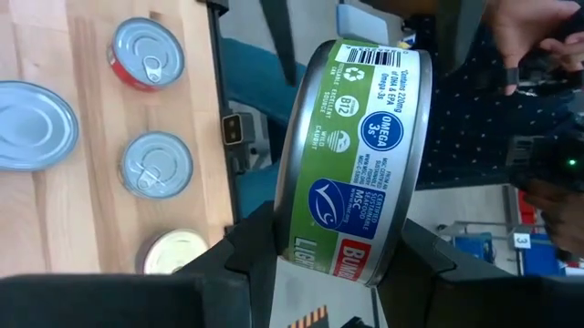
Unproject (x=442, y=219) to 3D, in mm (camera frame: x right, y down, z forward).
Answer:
(1427, 504, 2838)

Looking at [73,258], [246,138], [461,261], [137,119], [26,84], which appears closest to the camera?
[461,261]

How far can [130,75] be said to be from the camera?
13.87 inches

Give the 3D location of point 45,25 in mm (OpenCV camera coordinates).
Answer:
(-273, -156, 320)

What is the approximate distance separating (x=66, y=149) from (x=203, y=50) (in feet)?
0.807

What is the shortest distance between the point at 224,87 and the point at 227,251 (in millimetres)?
448

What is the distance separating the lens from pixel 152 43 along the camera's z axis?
1.223ft

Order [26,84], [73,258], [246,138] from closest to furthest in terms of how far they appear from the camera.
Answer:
1. [26,84]
2. [73,258]
3. [246,138]

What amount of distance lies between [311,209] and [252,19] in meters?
1.642

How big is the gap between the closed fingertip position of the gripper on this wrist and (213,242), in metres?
0.368

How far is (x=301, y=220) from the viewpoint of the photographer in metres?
0.085

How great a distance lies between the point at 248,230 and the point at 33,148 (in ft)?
1.033

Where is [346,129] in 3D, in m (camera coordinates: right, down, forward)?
(0.014, -0.010, 0.079)

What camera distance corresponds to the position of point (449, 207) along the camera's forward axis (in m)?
2.979

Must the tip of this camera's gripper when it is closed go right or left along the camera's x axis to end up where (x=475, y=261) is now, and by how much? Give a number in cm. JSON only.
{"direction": "right", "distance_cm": 2.9}

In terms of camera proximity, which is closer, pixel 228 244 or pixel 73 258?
pixel 228 244

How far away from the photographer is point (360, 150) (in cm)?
7.8

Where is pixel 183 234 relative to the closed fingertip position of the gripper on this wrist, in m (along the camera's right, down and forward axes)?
(-0.147, 0.065, 0.256)

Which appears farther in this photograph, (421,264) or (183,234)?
(183,234)

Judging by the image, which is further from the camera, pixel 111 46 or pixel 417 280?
pixel 111 46

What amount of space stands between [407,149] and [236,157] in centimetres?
40.9

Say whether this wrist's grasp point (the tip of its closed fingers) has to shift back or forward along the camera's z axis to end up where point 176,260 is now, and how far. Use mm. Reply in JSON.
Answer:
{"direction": "forward", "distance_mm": 246}

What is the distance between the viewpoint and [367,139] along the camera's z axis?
0.255 feet

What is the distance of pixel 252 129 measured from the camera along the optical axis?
0.444 m

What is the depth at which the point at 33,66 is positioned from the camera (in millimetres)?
310

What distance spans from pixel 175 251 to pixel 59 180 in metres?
0.146

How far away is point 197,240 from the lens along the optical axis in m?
0.377
